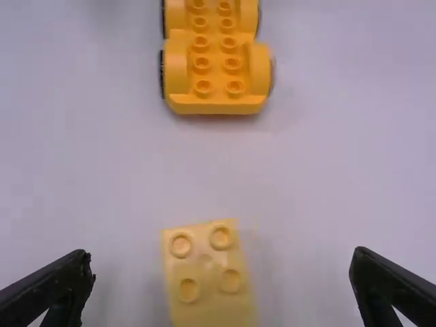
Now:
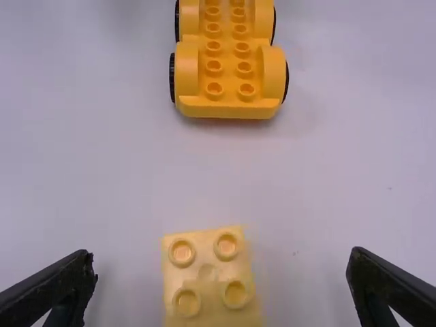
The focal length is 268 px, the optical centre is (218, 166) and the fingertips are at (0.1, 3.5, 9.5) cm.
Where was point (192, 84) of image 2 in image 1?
[181, 81]
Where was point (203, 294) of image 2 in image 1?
[201, 281]
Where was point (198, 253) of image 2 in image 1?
[196, 245]
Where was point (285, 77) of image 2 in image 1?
[270, 74]
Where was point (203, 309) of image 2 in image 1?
[202, 295]
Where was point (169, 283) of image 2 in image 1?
[170, 273]
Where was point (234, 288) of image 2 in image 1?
[229, 275]
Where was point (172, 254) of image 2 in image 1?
[172, 247]
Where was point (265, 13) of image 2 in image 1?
[250, 7]
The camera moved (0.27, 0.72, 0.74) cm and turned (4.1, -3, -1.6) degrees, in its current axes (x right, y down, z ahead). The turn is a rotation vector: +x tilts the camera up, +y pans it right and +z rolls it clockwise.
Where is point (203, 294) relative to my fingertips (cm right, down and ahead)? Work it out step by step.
Match in image 1: (201, 281)
Lens distortion: small, but the parallax is too slight for a reliable depth
Depth ≈ 8.9 cm
Right of the camera = (x - centre x) * depth / focal length = (203 - 218) * 8.9 / 268 = -0.5 cm
Down from the camera = (y - centre y) * depth / focal length = (294 - 166) * 8.9 / 268 = 4.3 cm
Offset = (right, down, depth) - fingertips = (-0.5, 4.3, 8.9) - (0.1, 3.5, 9.5) = (-0.6, 0.8, -0.6) cm
Between the fingers? yes
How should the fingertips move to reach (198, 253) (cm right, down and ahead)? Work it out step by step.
Match in image 1: (196, 245)
Lens distortion: small
Without the rotation = (196, 245) rotated by (-4.1, 3, 1.6) degrees = (207, 266)
Shift in y = 266 - 253 = 13 px
Pixels from centre = 266 - 166 = 100 px
Depth = (focal length * move down - pixels from centre * move ahead) / shift = (268 * 0.72 - 100 * 0.74) / 13 = (192.96 - 74) / 13 = 118.96 / 13 = 9.2 cm
Right of the camera = (x - centre x) * depth / focal length = (198 - 218) * 9.2 / 268 = -0.7 cm
Down from the camera = (y - centre y) * depth / focal length = (253 - 166) * 9.2 / 268 = 3.0 cm
Offset = (right, down, depth) - fingertips = (-0.7, 3.0, 9.2) - (0.1, 3.5, 9.5) = (-0.8, -0.5, -0.3) cm
Between the fingers? yes
